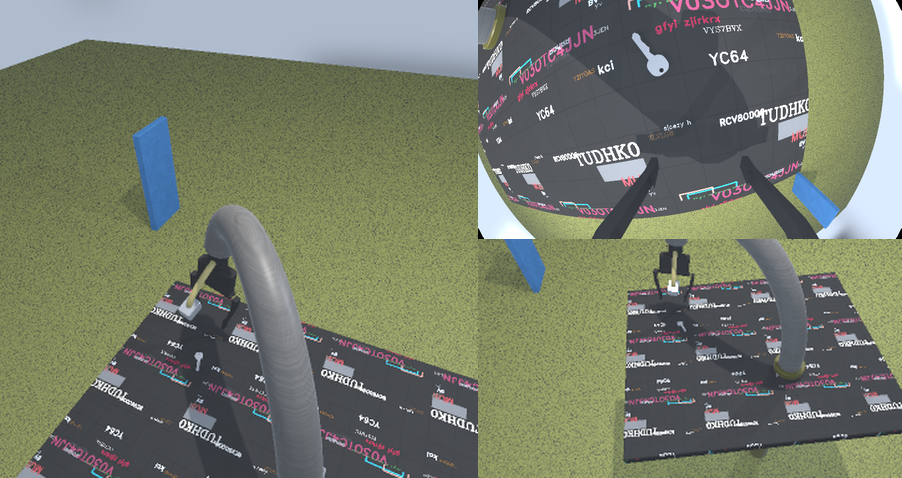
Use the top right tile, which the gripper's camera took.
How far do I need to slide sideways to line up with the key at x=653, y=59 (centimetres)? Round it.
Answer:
Left by 4 centimetres.
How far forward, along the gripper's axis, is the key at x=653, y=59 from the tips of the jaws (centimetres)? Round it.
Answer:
3 centimetres.
